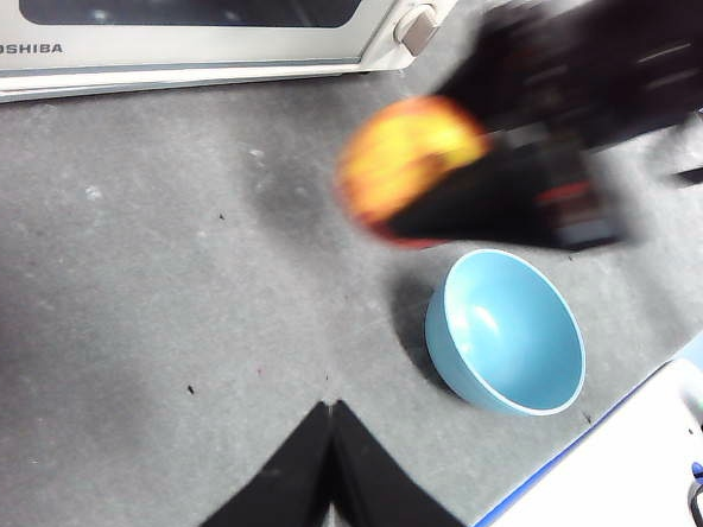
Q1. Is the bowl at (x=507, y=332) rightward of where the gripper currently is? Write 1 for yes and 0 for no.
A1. 1

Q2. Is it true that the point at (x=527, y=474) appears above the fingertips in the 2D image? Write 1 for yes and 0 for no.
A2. 0

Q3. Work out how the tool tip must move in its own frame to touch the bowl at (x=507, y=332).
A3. 0.137 metres right / 0.113 metres down / 0.282 metres forward

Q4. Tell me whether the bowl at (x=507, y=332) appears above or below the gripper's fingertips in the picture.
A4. Above

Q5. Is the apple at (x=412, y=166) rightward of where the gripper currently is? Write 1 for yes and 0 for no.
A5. 1

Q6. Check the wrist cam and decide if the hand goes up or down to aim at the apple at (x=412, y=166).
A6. Up

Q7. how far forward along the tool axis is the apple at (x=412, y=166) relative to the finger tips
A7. 0.131 metres

